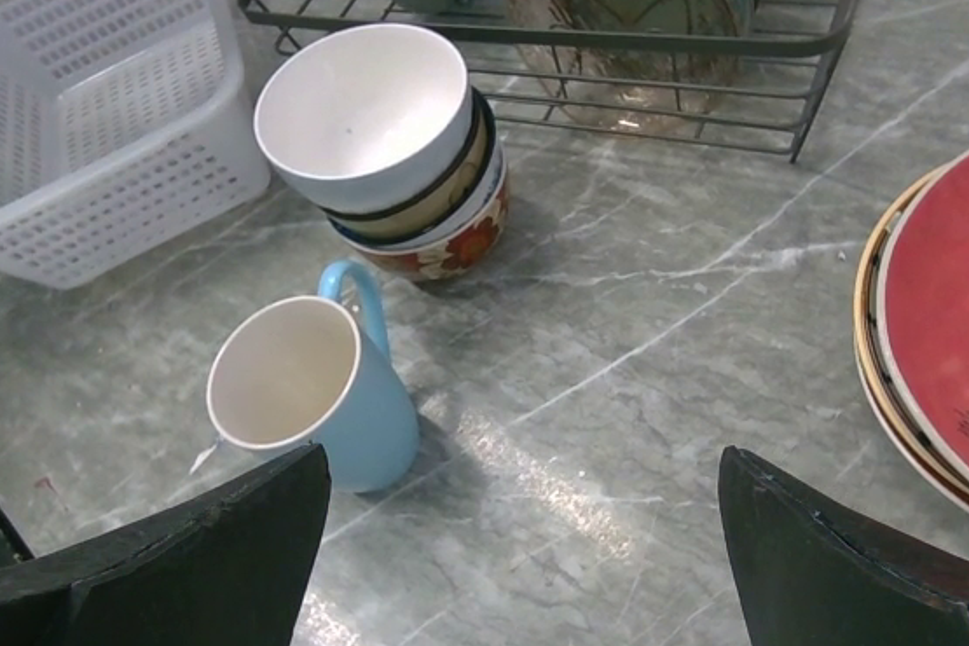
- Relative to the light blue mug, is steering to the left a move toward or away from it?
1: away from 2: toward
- 2
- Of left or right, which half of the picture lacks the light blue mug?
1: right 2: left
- 1
